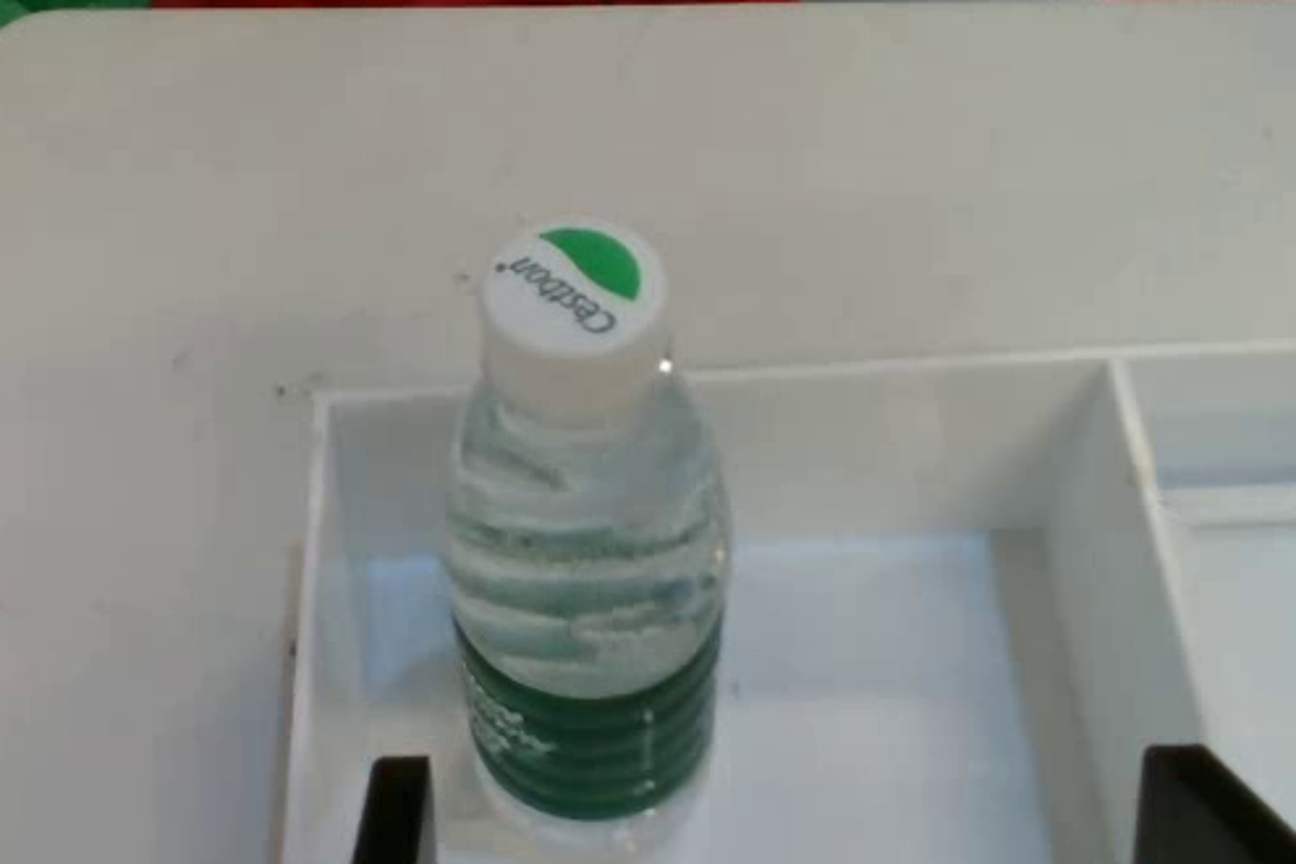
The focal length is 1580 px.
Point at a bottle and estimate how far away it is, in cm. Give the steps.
Location: (587, 519)
Edge pixels: (449, 538), (729, 538)
Apparent size = 729 - 449 = 280 px
Physical size ≈ 5.5 cm
Depth = focal length × physical size / apparent size = 1580 × 5.5 / 280 = 31.0 cm
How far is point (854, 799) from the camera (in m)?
0.409
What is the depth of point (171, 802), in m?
0.428
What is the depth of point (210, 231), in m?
0.544
